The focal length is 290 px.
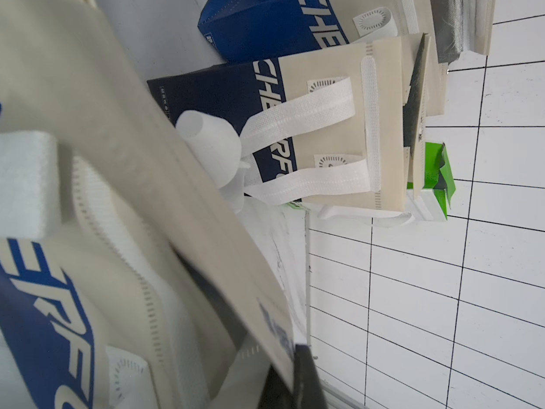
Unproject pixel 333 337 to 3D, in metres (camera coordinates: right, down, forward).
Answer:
(0.147, 0.290, 0.687)

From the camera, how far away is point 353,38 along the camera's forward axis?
0.29m

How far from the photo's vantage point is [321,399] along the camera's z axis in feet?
0.23

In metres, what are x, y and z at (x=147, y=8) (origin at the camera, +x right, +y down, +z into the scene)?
(-0.137, -0.202, 0.327)

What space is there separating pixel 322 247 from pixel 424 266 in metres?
0.22

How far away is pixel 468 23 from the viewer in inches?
12.57

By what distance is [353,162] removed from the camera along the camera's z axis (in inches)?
8.76

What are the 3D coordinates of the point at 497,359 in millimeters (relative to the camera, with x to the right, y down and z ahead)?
(378, 243, 470)

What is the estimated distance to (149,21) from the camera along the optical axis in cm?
33.0

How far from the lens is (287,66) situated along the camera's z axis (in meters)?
0.23

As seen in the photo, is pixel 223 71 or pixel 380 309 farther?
pixel 380 309

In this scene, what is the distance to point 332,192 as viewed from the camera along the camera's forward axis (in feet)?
0.80

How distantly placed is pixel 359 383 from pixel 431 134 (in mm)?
532

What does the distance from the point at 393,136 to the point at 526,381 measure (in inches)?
20.11

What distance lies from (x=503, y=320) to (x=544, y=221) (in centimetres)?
16.4

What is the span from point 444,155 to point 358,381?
547mm

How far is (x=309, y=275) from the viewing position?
692 millimetres

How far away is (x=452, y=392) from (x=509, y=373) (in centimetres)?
11.0

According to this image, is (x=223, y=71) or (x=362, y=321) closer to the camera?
(x=223, y=71)

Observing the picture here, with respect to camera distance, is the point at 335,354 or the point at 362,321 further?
the point at 335,354

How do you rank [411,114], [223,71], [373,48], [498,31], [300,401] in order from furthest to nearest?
[498,31] > [223,71] > [411,114] > [373,48] > [300,401]

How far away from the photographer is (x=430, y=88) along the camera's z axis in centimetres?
32.3

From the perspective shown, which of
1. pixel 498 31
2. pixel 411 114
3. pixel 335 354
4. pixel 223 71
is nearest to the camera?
pixel 411 114
